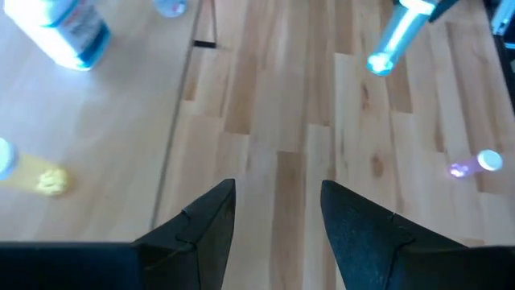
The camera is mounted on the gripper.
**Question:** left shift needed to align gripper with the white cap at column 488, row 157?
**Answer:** no

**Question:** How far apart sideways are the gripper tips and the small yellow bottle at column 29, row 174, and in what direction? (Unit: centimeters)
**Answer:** left by 16 centimetres

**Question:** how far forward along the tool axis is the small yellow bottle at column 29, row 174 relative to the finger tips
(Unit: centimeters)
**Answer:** 6 centimetres

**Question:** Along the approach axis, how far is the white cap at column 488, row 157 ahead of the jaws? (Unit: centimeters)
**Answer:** 22 centimetres

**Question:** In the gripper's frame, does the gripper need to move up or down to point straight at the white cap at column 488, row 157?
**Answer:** down

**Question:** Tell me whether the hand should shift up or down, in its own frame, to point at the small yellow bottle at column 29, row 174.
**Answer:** down

